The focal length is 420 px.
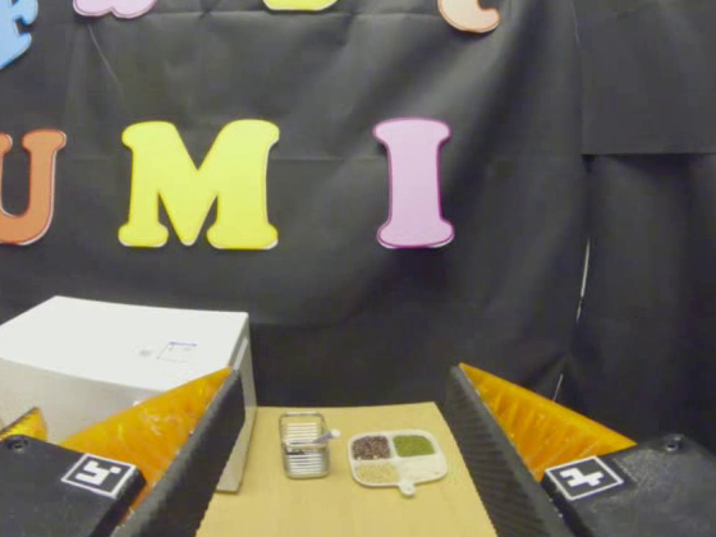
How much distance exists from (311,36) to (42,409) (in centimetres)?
98.2

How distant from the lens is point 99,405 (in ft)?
1.433

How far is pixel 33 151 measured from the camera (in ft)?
2.325

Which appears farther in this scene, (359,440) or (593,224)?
(593,224)

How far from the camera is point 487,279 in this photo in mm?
938

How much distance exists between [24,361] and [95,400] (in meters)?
0.130

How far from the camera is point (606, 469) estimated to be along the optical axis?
0.235ft

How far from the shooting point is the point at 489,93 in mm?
832

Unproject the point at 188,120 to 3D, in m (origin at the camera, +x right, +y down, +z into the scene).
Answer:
(-0.372, -0.358, 0.785)

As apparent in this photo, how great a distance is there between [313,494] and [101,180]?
82.3 cm

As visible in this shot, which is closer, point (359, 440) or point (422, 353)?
point (359, 440)

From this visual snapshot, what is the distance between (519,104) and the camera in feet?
2.847

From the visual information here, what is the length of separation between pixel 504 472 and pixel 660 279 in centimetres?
87.6

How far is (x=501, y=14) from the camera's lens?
80.7 centimetres

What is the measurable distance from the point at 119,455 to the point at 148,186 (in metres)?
0.851

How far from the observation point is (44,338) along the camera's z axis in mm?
489

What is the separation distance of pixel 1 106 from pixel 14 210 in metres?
0.313

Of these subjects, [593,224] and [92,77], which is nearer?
[92,77]

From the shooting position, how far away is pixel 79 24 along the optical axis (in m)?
0.656

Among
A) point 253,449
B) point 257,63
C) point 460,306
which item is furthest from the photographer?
point 460,306

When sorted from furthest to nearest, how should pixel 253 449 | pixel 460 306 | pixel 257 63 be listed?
pixel 460 306 → pixel 257 63 → pixel 253 449

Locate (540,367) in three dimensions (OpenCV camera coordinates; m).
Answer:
(0.480, 0.311, 0.989)

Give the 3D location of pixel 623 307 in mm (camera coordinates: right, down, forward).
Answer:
(623, 126, 819)
